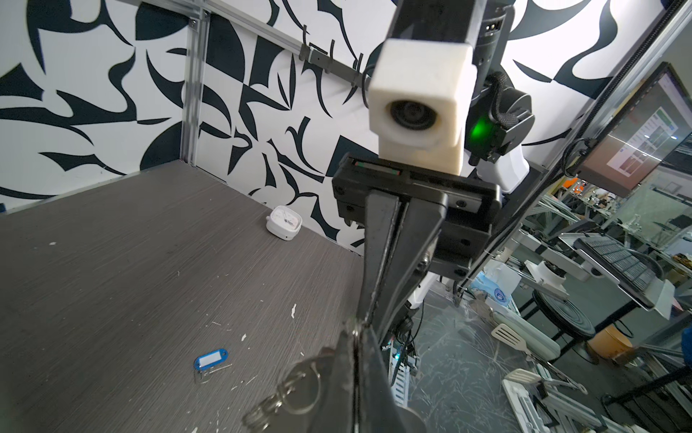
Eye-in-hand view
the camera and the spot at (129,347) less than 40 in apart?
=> Yes.
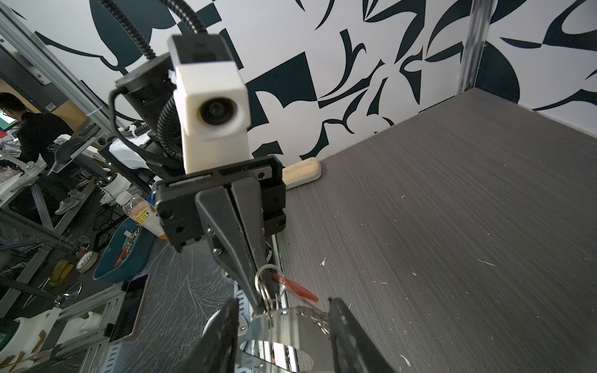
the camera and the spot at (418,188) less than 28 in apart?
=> Yes.
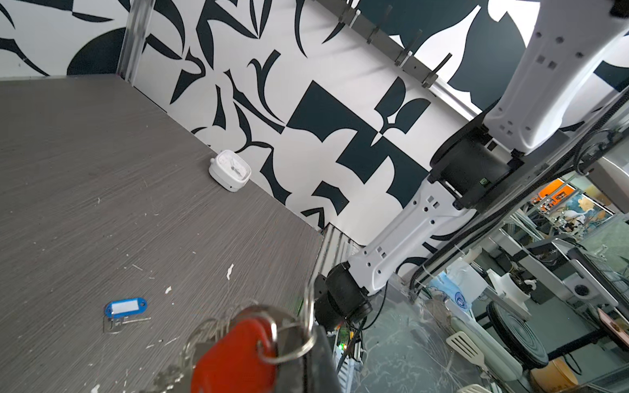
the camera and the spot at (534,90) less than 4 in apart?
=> No.
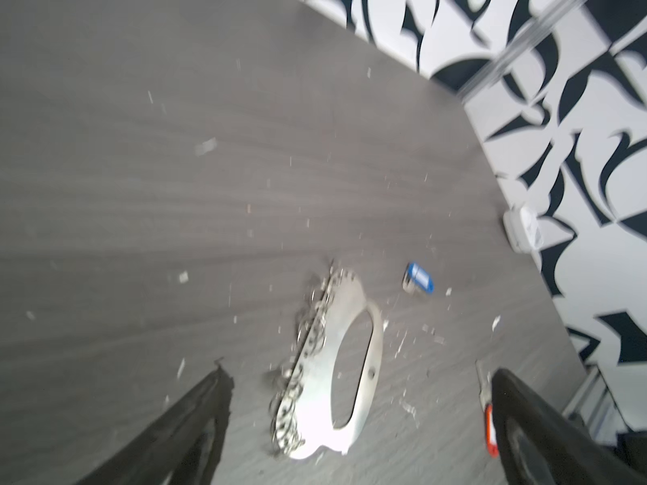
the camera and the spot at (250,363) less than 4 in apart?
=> No.
